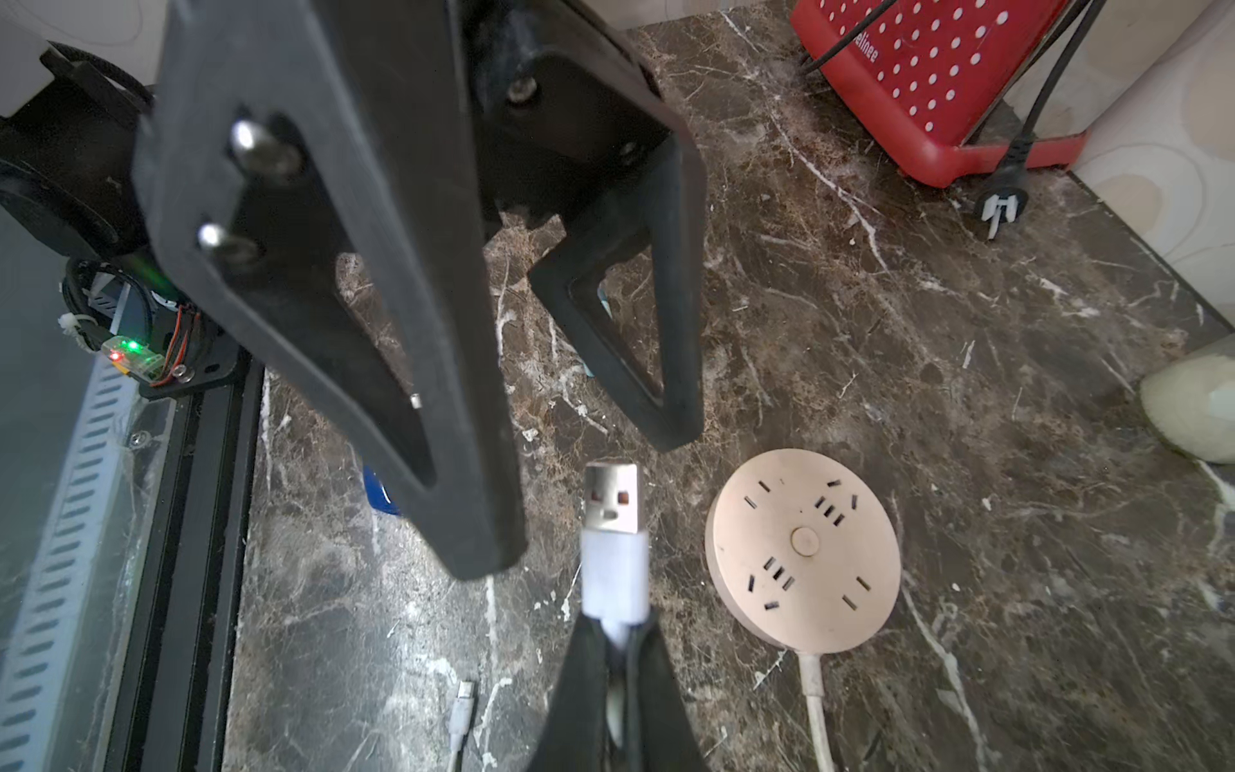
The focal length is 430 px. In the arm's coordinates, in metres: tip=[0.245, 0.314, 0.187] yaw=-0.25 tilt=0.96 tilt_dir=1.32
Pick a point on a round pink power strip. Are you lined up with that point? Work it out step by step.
Round pink power strip: at (801, 547)
Spot straight below the gripper: (617, 633)
Gap right in the image ≈ 0.100 m
Gap up in the image ≈ 0.039 m
Image right, in the arm's axes = (cos(yaw), sin(yaw)) = (cos(-0.25), sin(-0.25)) = (0.969, -0.247)
Image up, in the arm's axes = (-sin(yaw), cos(yaw)) = (0.247, 0.969)
Move = gap right * image right + gap up * image up = 0.100 * (0.969, -0.247) + 0.039 * (0.247, 0.969) = (0.107, 0.013) m
Goal = tip + move = (0.245, 0.314) + (0.107, 0.013) = (0.352, 0.327) m
Length of the move = sqrt(0.107^2 + 0.013^2) = 0.108 m
Lined up (within 0.02 m)? 0.108 >= 0.02, so no
